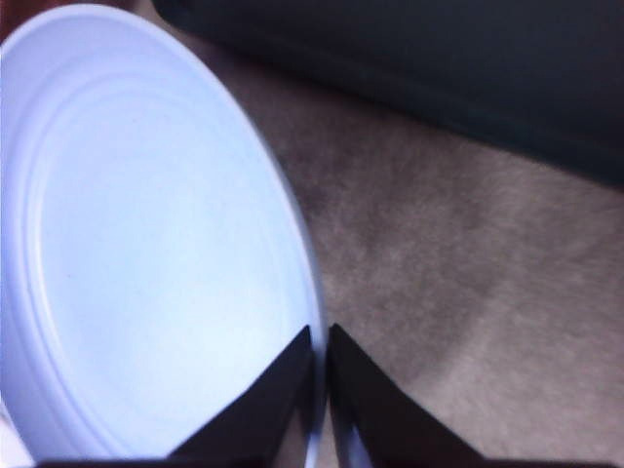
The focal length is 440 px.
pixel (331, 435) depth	19.3 cm
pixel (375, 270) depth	19.1 cm
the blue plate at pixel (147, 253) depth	16.5 cm
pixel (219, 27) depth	21.1 cm
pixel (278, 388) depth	8.5 cm
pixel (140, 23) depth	12.7 cm
